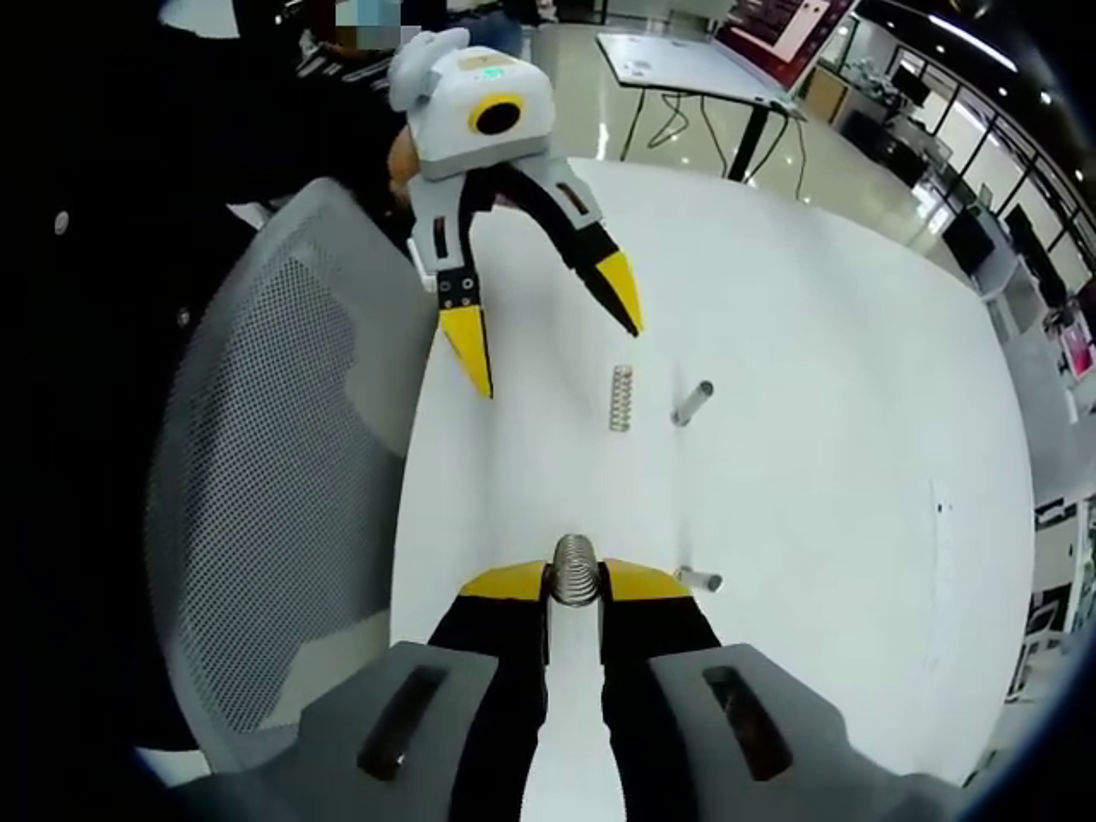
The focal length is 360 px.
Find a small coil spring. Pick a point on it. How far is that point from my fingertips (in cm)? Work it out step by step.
Where the fingertips would meet: at (572, 569), depth ≈ 12.5 cm
Small coil spring: at (622, 375), depth ≈ 29.5 cm
Ahead = object depth - fingertip depth = 29.5 - 12.5 = 17.0 cm
Right of the fingertips ≈ 4.6 cm
Down from the fingertips ≈ -8.5 cm
Total distance = √(ahead² + right² + down²) = √(17.0² + 4.6² + (-8.5)²) = 19.6 cm
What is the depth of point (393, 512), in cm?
29.4
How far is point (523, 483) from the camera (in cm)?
26.4
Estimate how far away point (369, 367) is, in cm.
27.2
